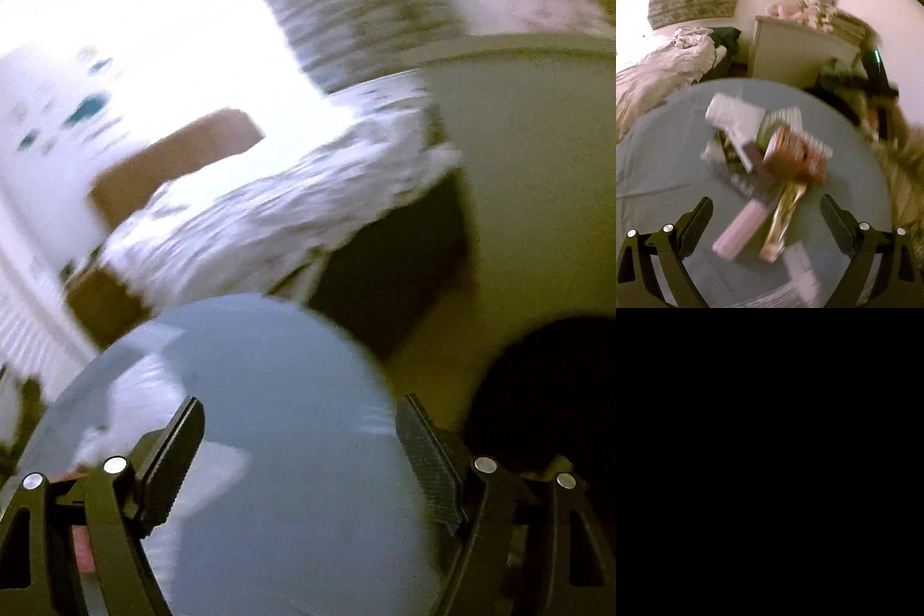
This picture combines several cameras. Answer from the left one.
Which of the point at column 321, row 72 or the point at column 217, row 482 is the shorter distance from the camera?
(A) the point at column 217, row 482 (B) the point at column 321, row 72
A
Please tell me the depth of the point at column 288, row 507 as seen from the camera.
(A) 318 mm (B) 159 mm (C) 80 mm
B
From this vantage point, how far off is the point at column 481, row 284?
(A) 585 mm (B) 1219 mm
A
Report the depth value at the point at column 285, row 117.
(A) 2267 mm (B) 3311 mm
A
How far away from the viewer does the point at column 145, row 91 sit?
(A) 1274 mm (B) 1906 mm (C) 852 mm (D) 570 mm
B
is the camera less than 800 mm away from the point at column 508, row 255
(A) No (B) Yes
B
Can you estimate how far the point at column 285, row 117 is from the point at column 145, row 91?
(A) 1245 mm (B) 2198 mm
A
